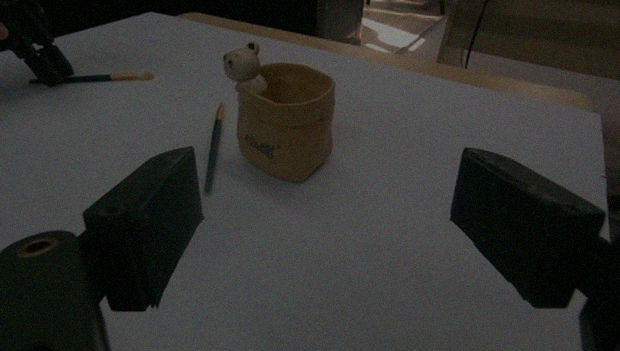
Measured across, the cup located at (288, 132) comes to 7.7 cm.
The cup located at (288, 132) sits 24.0 cm from the camera.
